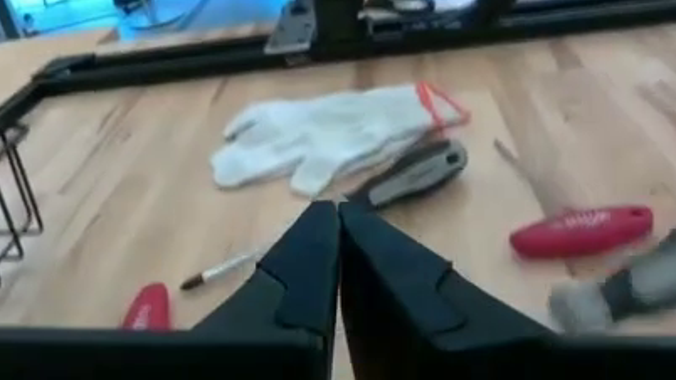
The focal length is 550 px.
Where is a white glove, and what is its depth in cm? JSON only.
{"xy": [325, 137], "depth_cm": 42.2}
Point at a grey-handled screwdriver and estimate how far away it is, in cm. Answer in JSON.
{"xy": [429, 163], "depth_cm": 35.0}
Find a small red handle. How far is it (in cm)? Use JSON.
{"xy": [582, 231], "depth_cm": 28.9}
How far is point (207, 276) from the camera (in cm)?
32.4
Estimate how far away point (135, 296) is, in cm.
32.6
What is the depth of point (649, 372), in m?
0.035
